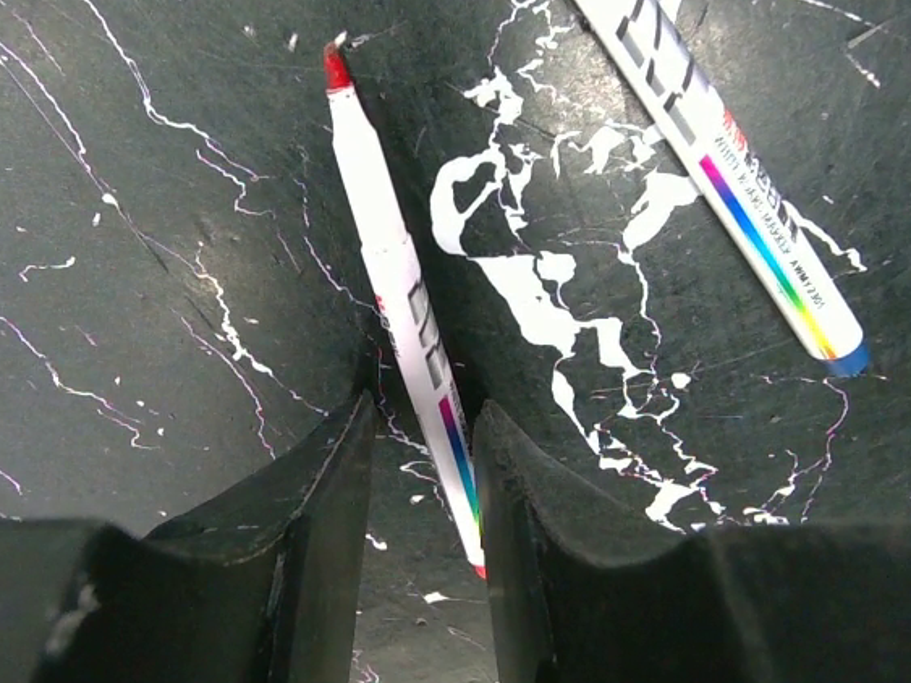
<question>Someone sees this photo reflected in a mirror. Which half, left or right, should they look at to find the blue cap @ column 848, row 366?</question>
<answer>left</answer>
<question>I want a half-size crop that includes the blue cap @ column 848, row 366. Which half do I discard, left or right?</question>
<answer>left</answer>
